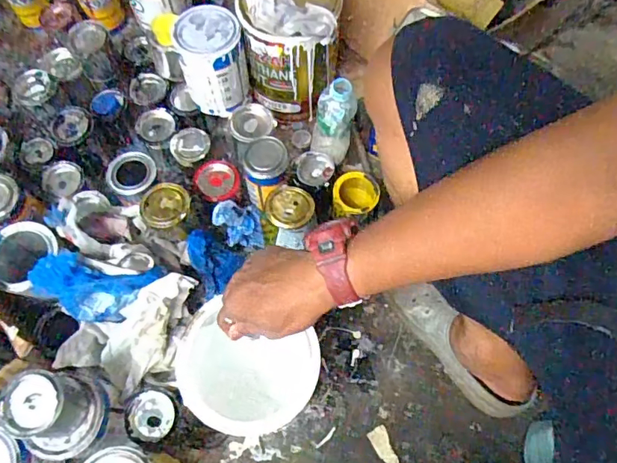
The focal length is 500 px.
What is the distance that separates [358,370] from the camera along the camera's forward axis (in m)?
0.760

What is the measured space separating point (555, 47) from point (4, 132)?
101.3 cm

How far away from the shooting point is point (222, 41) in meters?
0.736

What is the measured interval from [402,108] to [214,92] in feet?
1.517

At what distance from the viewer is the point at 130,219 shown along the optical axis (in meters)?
0.746

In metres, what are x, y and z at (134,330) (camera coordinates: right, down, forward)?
(-0.244, 0.139, 0.687)

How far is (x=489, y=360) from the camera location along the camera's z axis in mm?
642

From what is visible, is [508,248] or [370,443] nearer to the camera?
[508,248]

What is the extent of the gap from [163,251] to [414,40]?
47.8cm

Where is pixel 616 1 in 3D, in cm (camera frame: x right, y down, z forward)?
(54.6, -40.6, 90.4)

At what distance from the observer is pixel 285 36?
739 mm

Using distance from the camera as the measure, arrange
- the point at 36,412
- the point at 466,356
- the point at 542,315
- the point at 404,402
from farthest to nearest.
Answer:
the point at 404,402, the point at 466,356, the point at 36,412, the point at 542,315

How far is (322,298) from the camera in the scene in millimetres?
442

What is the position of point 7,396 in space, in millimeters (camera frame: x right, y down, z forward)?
(-336, 184, 540)

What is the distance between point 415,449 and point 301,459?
0.167 meters

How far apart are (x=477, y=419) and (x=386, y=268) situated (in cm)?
43.1

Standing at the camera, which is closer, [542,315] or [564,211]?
[564,211]

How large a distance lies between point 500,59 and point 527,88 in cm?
3.2

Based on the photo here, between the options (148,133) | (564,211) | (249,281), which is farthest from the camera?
(148,133)

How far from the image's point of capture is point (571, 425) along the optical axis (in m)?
0.428

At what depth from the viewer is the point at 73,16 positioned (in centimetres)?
92.3

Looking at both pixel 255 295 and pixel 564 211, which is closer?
pixel 564 211

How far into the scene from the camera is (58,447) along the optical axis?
593mm
